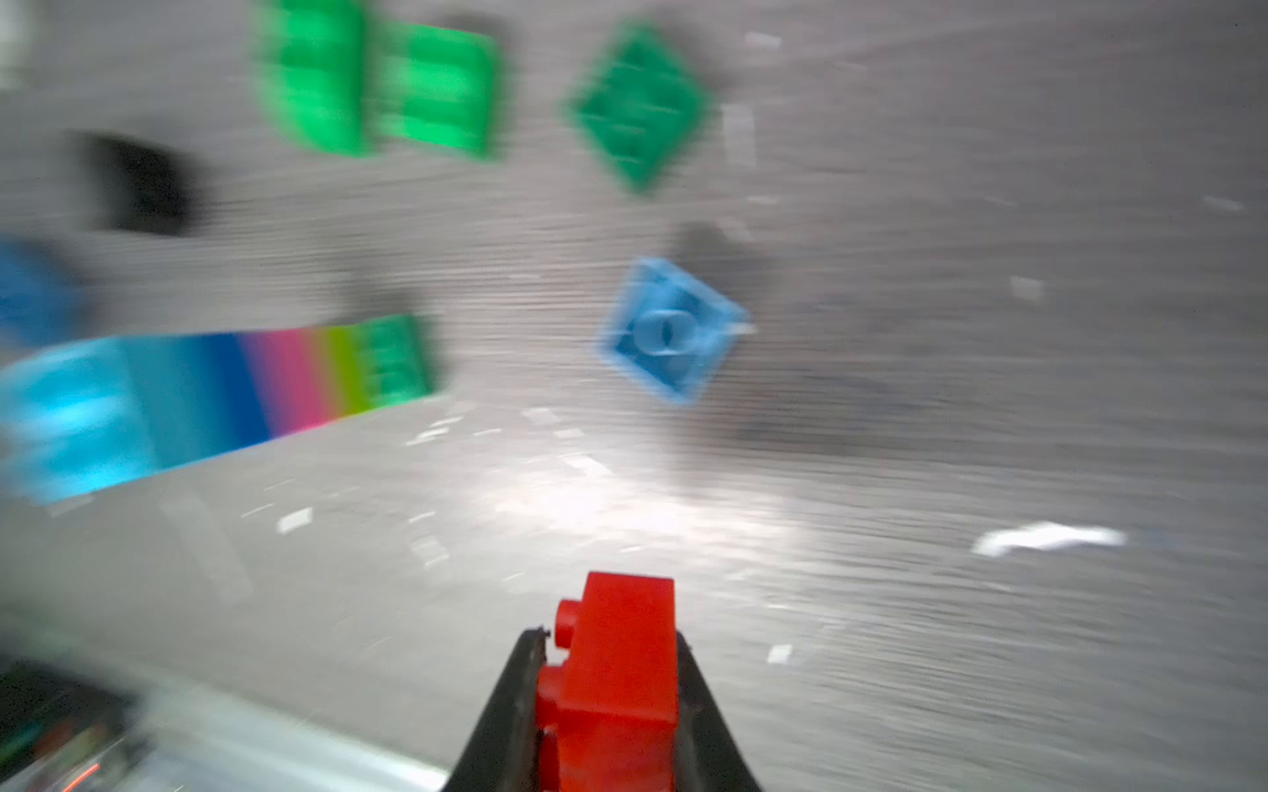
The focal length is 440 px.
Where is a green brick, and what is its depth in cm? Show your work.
Position in the image: (636, 111)
Edges: (595, 69), (684, 143)
Apparent size = √((684 - 595)² + (143 - 69)²) = 116 px
True size ≈ 3.4 cm
Depth = focal length · true size / apparent size = 440 · 3.4 / 116 = 12.9 cm
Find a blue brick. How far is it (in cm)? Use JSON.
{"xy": [666, 339], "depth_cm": 13.9}
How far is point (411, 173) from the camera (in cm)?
17.7
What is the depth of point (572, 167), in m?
0.16
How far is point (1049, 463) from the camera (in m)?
0.13
